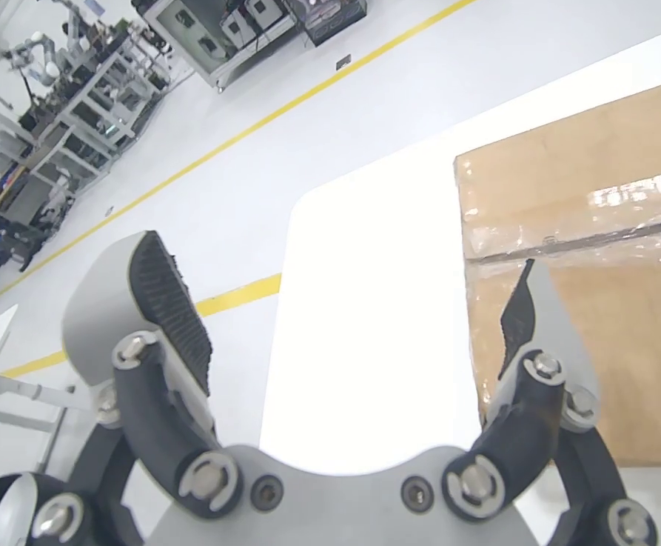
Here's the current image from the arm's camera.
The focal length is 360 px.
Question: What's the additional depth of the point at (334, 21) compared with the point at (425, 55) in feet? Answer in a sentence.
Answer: Depth difference is 2.3 feet.

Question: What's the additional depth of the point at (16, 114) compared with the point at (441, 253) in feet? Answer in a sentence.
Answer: Depth difference is 13.3 feet.

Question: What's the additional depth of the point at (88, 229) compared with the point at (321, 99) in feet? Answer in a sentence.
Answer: Depth difference is 4.7 feet.

